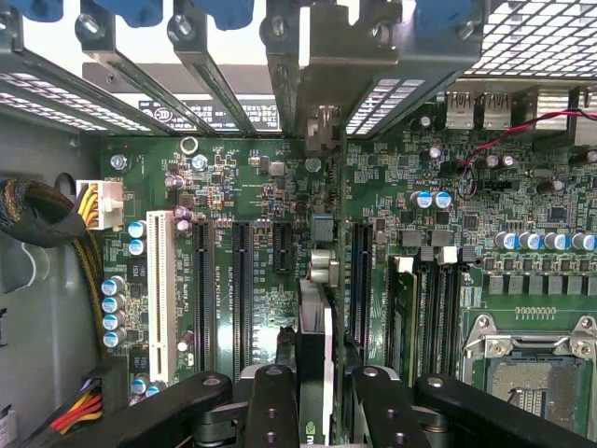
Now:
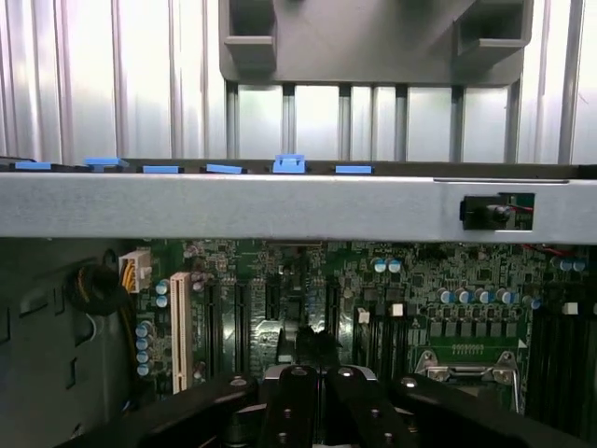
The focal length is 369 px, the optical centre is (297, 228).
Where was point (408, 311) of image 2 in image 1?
[463, 257]
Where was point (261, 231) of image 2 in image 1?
moved
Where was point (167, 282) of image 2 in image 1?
[144, 222]
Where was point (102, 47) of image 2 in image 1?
out of view
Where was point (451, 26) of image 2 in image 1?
out of view
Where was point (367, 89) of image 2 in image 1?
out of view
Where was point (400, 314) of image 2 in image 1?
[454, 260]
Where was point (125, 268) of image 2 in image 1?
[84, 194]
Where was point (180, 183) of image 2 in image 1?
moved
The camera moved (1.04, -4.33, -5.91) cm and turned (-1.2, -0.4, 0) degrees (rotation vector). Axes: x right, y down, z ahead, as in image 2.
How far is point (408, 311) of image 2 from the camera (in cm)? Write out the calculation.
Match in image 1: (463, 257)
Lens distortion: small
With the camera's turn undone = (463, 257) rotated by (1.2, 0.4, 0) degrees = (466, 249)
Shift in y = 249 − 311 = -62 px
Pixels from centre = 249 − 228 = 21 px
Depth = (focal length × move down − pixels from centre × move ahead) ÷ shift = (369 × (-4.33) − 21 × (-5.91)) ÷ (-62) = (-1597.77 − (-124.11)) ÷ (-62) = -1473.66 ÷ (-62) = 23.8 cm
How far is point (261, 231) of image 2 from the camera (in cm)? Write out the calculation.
Match in image 1: it moved, so can't triangulate
Estimated depth ≈ 9.5 cm
